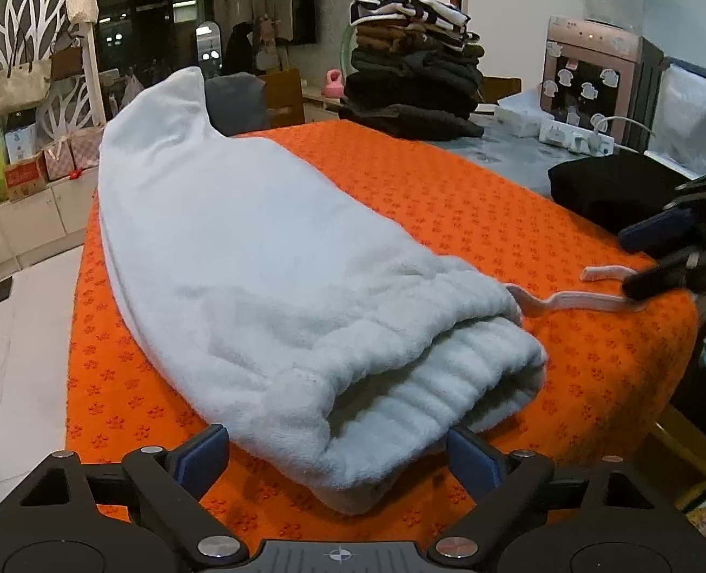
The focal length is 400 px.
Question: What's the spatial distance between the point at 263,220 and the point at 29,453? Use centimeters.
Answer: 126.8

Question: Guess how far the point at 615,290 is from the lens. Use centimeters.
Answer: 35.0

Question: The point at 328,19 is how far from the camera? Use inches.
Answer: 130.1

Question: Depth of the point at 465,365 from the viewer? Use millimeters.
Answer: 167

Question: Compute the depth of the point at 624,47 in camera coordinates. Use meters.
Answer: 0.683

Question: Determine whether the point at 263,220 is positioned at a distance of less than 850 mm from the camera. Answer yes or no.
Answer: yes

